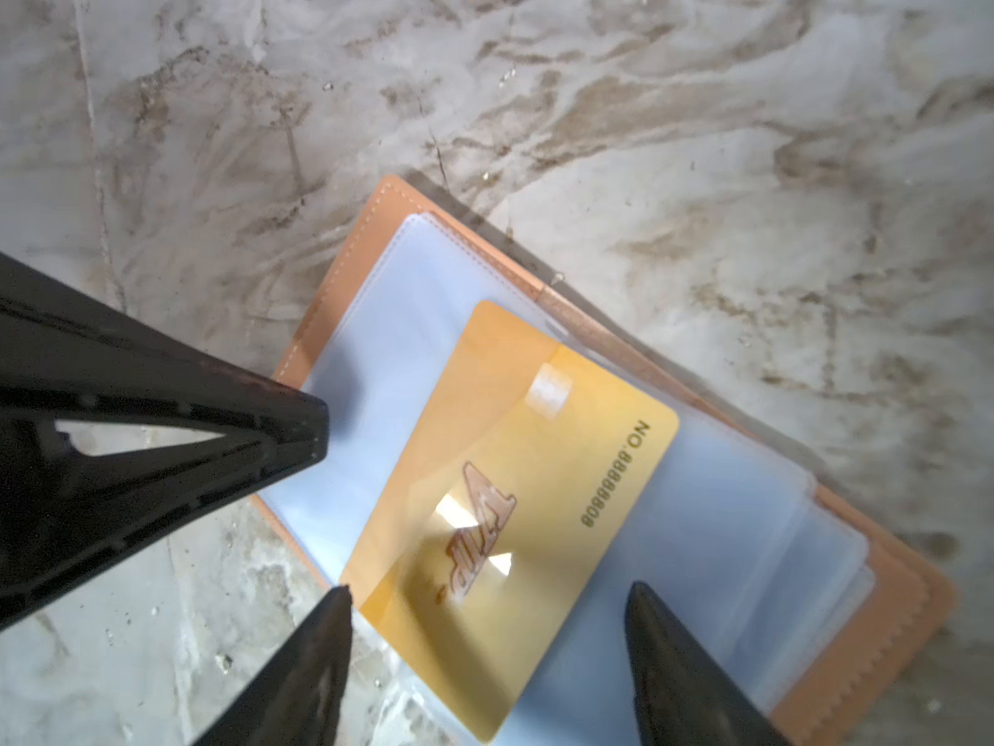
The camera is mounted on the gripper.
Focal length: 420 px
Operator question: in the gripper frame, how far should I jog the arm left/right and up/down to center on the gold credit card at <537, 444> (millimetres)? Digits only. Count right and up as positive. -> [10, 30]
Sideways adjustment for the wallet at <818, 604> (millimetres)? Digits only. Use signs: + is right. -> 66
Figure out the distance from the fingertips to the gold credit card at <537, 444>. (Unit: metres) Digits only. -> 0.04
